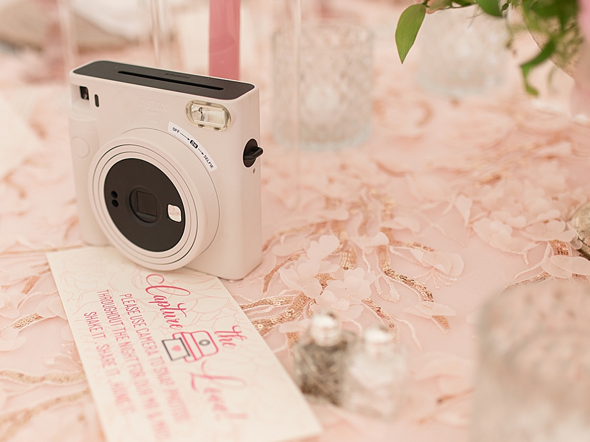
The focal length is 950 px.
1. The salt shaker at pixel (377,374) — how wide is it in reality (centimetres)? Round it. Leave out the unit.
3
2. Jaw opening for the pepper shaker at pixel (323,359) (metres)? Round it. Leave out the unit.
0.03
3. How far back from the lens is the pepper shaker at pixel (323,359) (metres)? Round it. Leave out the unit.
0.49
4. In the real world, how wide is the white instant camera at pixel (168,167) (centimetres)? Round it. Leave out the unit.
13
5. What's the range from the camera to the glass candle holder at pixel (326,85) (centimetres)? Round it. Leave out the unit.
75
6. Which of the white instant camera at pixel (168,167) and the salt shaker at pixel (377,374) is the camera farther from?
white instant camera
